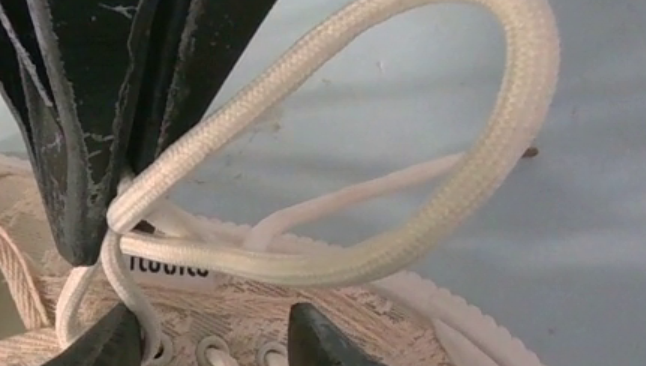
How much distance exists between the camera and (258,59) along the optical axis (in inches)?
9.20

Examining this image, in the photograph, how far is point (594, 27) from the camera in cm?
23.7

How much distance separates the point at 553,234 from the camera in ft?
0.73

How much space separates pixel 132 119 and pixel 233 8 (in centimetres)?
2.4

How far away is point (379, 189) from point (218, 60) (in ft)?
0.43

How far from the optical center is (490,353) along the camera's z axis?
0.18 m

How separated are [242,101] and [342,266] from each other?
0.03 metres

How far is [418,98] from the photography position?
0.760ft

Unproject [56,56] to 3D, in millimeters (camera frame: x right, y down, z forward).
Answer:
(-34, -16, 80)

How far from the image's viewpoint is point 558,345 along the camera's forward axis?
0.22 metres

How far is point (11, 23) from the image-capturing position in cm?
9.8

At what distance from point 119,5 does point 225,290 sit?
0.09m

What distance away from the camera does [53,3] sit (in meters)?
0.07

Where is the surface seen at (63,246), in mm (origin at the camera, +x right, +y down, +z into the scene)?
(-51, 12, 121)

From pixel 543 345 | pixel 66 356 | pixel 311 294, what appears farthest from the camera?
pixel 543 345

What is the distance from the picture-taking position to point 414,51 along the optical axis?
235 millimetres

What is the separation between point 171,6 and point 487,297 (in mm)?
165

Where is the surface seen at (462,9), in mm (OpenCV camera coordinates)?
(46, -59, 238)

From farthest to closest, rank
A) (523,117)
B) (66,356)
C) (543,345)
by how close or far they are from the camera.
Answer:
(543,345) → (66,356) → (523,117)

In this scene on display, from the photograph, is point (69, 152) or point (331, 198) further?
point (331, 198)

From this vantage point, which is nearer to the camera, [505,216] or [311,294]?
[311,294]

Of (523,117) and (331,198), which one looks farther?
(331,198)
